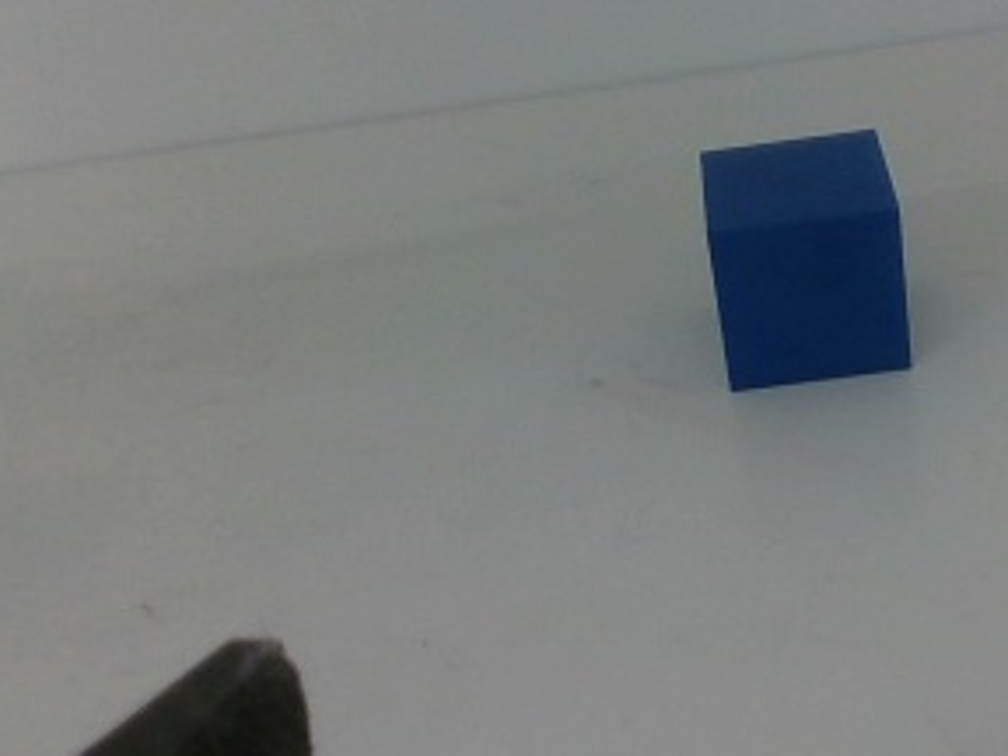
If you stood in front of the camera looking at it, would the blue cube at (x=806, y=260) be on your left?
yes
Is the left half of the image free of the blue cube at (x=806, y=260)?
yes
